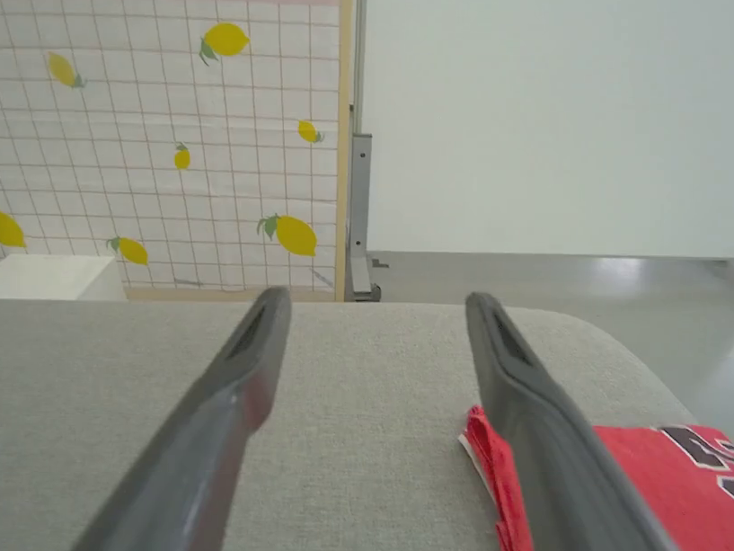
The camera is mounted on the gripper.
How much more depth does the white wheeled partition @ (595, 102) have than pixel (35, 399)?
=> About 67.2 cm.
